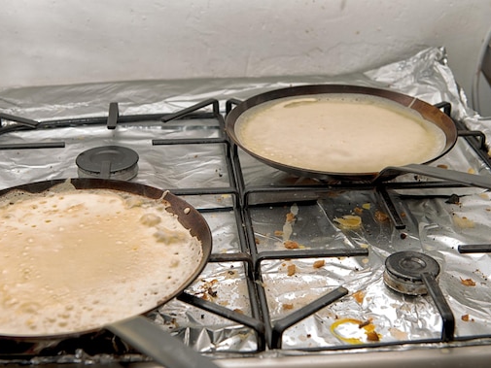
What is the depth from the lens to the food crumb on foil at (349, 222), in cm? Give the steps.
Opposite edges: (333, 220), (361, 220)
Physical size across the line of sight: about 4.4 cm
Apparent size = 361 - 333 = 28 px
Focal length: about 630 px
Depth = focal length * physical size / apparent size = 630 * 4.4 / 28 = 99.0 cm
